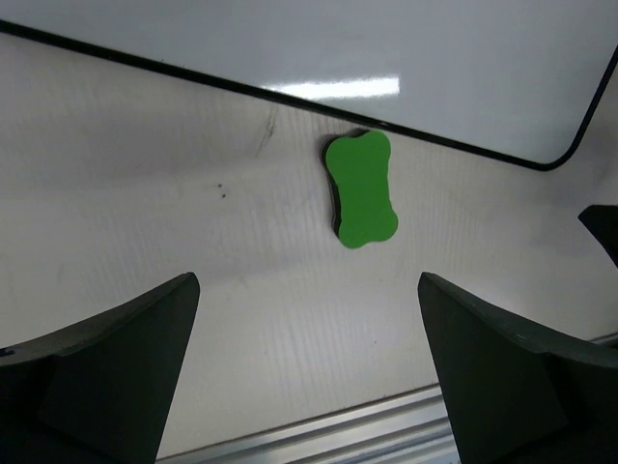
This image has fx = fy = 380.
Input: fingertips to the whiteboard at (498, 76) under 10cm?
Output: No.
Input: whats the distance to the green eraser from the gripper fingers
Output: About 11.2cm.
